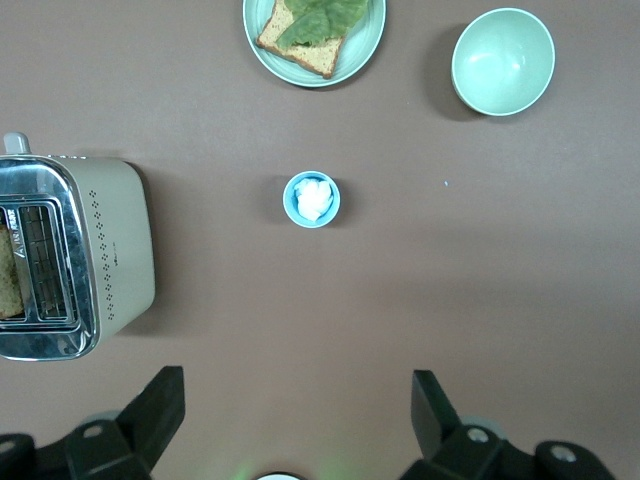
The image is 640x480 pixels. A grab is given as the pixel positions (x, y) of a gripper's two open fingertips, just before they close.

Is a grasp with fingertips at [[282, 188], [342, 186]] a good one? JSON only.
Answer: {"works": true}

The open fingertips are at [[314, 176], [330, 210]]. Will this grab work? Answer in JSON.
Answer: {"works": false, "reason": "too_narrow"}

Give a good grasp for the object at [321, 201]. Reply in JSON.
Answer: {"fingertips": [[284, 185], [343, 195]]}

